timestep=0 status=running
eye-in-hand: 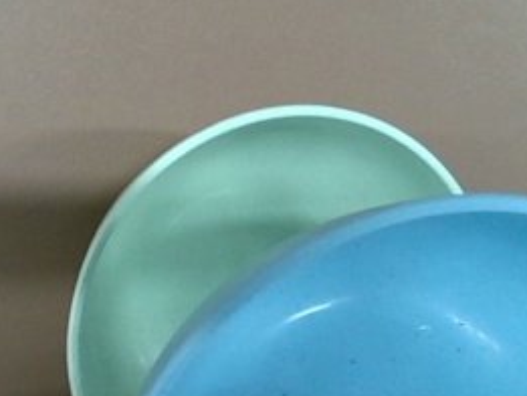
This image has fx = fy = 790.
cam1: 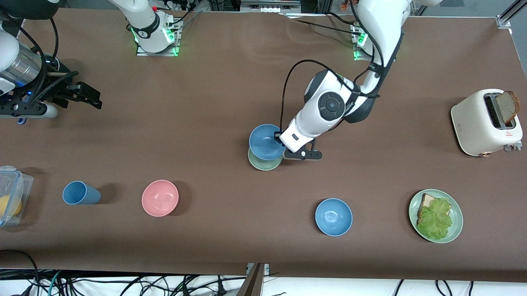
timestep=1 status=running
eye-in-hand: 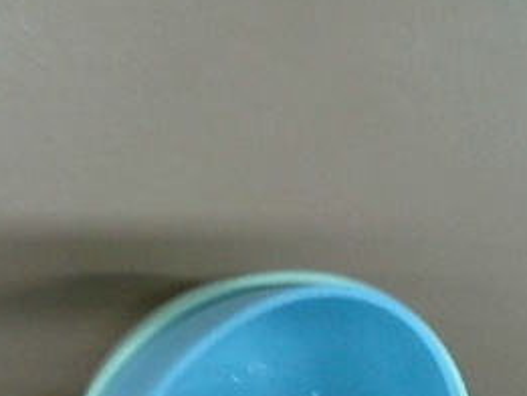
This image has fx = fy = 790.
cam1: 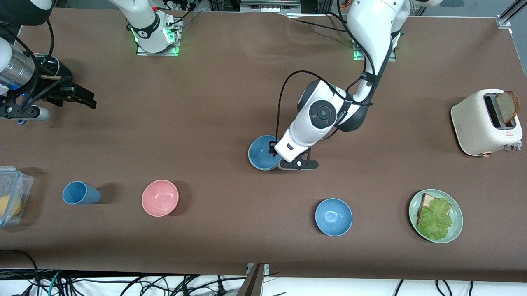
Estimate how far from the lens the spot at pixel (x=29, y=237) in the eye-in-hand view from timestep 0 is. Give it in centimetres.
Around 25 centimeters.

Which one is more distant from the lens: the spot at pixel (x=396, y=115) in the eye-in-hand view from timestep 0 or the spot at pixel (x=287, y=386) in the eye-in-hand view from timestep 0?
The spot at pixel (x=396, y=115) in the eye-in-hand view from timestep 0 is further away.

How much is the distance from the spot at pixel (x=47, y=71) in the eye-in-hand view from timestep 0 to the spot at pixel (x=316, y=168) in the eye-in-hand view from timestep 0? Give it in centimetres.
9 centimeters or so.

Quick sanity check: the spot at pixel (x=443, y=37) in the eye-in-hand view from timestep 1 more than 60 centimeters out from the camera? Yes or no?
No.

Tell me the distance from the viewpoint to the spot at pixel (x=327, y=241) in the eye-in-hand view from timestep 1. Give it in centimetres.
I'd say 29 centimeters.

